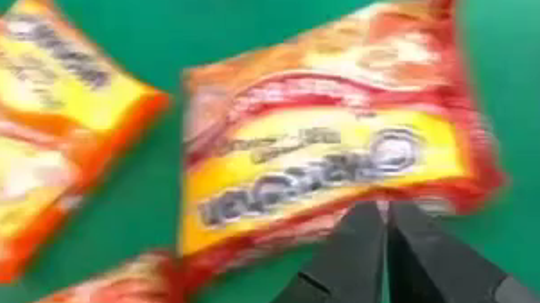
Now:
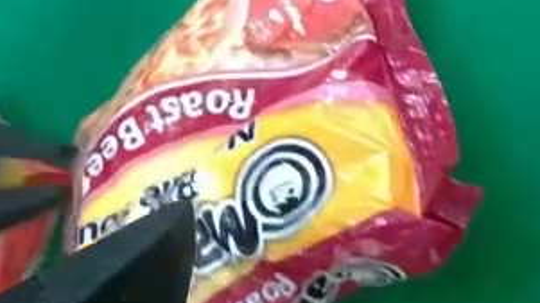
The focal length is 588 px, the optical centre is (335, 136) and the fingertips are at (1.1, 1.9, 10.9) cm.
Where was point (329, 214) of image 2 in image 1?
[423, 170]
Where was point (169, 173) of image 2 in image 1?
[312, 124]
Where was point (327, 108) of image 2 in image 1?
[426, 116]
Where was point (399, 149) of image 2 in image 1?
[466, 148]
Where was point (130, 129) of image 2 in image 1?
[272, 89]
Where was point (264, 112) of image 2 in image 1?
[379, 106]
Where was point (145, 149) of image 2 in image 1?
[288, 105]
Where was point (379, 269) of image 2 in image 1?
[442, 205]
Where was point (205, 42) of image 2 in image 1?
[336, 52]
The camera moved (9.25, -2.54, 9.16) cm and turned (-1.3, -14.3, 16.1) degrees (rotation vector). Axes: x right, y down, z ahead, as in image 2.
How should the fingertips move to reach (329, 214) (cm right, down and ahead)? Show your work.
Same point in image 1: (423, 170)
Lens distortion: small
Without the rotation = (423, 170) rotated by (1.3, 14.3, -16.1) degrees = (585, 110)
Disparity in x = 585 - 329 = 256 px
Pixels from centre = 585 - 335 = 250 px
Depth = (focal length * move right - pixels from centre * move ahead) / disparity = (588 * 9.25 - 250 * 9.16) / 256 = (5439 - 2290) / 256 = 3149 / 256 = 12.3 cm
Right of the camera = (x - centre x) * depth / focal length = (329 - 335) * 12.3 / 588 = -0.1 cm
Down from the camera = (y - centre y) * depth / focal length = (214 - 136) * 12.3 / 588 = 1.6 cm
From the fingertips = (right, down, depth) - fingertips = (-0.1, 1.6, 12.3) - (1.1, 1.9, 10.9) = (-1.2, -0.3, 1.4) cm
Between the fingers? maybe
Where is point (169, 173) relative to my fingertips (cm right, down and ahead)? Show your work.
Same point in image 1: (312, 124)
Lens distortion: small
Without the rotation = (312, 124) rotated by (1.3, 14.3, -16.1) degrees = (454, 96)
Disparity in x = 454 - 169 = 285 px
Pixels from centre = 454 - 335 = 119 px
Depth = (focal length * move right - pixels from centre * move ahead) / disparity = (588 * 9.25 - 119 * 9.16) / 285 = (5439 - 1090.04) / 285 = 4348.96 / 285 = 15.3 cm
Right of the camera = (x - centre x) * depth / focal length = (169 - 335) * 15.3 / 588 = -4.3 cm
Down from the camera = (y - centre y) * depth / focal length = (173 - 136) * 15.3 / 588 = 1.0 cm
From the fingertips = (right, down, depth) - fingertips = (-4.3, 1.0, 15.3) - (1.1, 1.9, 10.9) = (-5.4, -0.9, 4.4) cm
Between the fingers? no
